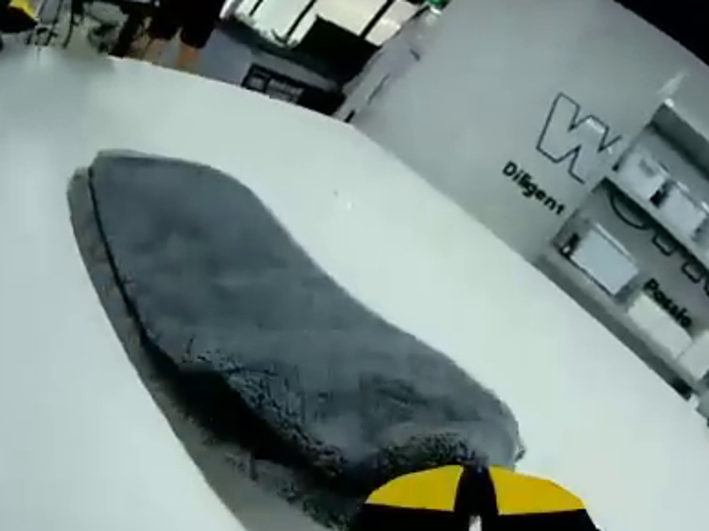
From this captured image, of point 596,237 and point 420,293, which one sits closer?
point 420,293

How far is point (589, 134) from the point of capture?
217.4 cm

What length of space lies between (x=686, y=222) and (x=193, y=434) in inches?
92.02

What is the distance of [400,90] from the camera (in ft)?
8.91

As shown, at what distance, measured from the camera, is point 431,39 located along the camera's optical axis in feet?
8.37

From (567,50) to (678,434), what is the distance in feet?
8.75

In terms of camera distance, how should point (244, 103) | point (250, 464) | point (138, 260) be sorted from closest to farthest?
point (250, 464) → point (138, 260) → point (244, 103)

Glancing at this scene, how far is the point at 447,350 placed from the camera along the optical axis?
0.34 m

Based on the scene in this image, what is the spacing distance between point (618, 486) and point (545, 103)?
265.8 cm

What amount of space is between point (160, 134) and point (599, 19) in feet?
9.77

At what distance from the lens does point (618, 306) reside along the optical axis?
1.79 m

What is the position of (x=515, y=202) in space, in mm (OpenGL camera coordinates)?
(1095, 453, -2489)

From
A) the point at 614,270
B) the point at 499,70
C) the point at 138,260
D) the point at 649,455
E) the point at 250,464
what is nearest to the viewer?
the point at 250,464

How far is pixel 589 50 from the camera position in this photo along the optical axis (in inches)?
81.60

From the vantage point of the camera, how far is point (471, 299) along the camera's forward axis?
494 mm

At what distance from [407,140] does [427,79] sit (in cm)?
49.0

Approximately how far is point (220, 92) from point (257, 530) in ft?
2.52

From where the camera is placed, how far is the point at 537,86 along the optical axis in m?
2.30

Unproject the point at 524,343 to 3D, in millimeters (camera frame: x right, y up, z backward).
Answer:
(219, -102, -461)

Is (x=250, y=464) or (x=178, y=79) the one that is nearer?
(x=250, y=464)

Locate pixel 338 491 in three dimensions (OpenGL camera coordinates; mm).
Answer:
(-13, -99, -153)

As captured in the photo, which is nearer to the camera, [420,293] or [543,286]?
[420,293]

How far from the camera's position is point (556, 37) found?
85.34 inches
